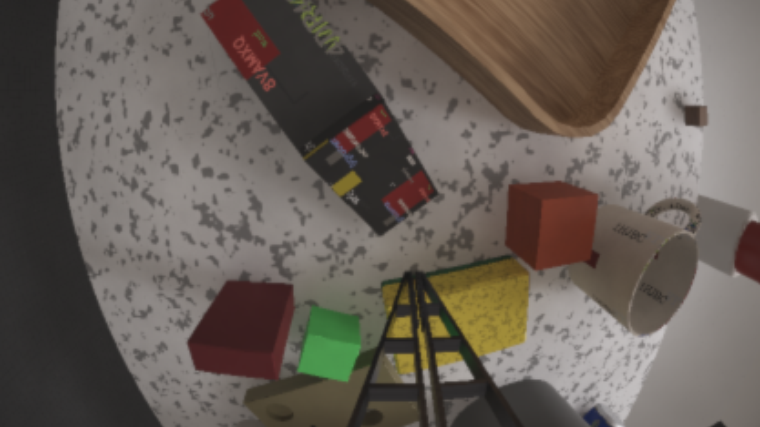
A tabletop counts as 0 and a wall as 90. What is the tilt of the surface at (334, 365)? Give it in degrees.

0 degrees

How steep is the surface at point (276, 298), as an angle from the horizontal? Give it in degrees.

90 degrees

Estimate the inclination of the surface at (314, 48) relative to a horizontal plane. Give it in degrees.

0 degrees

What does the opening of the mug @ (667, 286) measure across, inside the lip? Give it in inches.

3 inches

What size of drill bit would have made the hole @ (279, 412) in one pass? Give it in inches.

1 inch

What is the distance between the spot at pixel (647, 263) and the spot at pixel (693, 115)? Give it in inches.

7 inches

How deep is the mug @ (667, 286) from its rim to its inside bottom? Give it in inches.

3 inches

